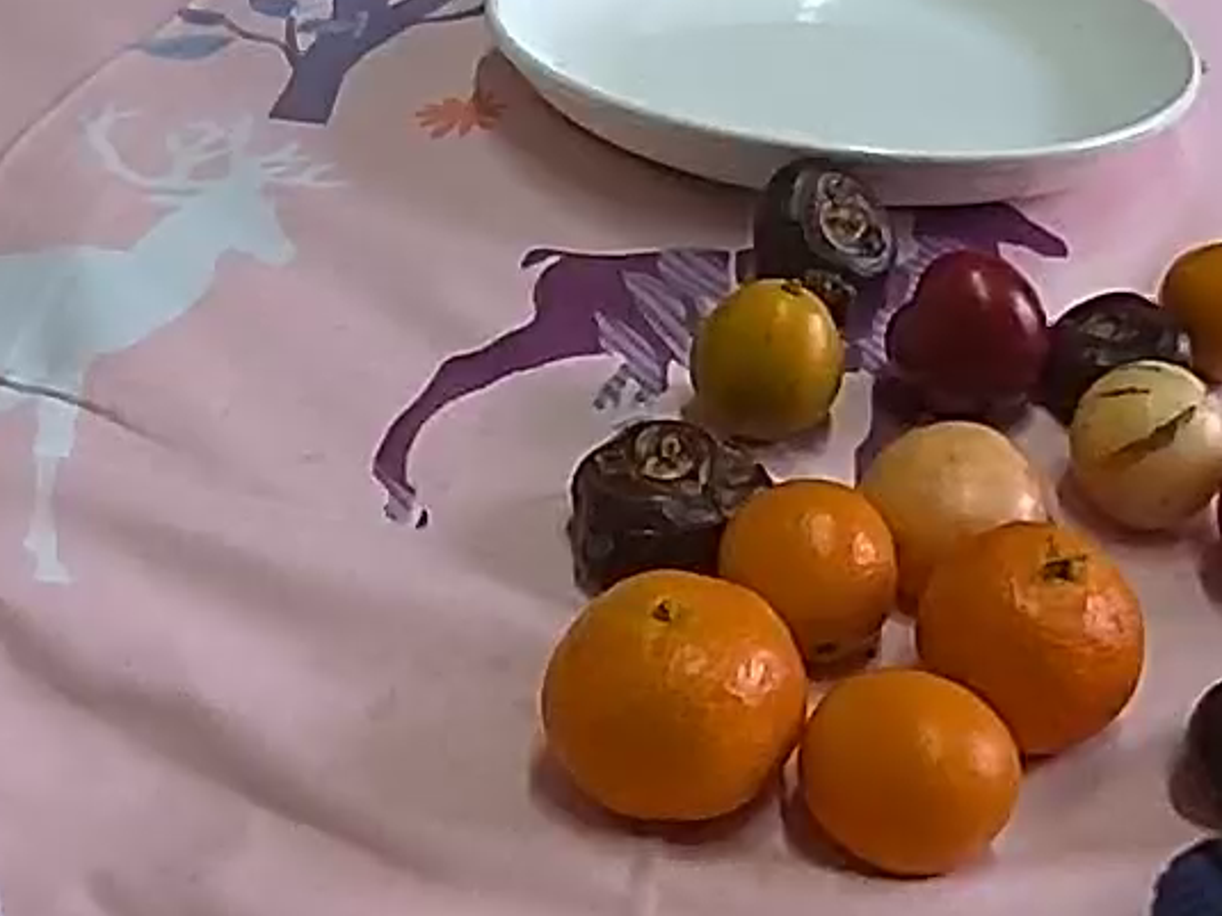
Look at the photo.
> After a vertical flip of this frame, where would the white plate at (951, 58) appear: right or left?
right
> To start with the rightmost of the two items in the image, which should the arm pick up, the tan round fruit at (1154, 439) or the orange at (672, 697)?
the tan round fruit
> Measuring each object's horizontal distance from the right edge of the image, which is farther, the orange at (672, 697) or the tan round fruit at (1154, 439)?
the orange
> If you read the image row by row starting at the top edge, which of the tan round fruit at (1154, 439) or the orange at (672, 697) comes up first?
the tan round fruit
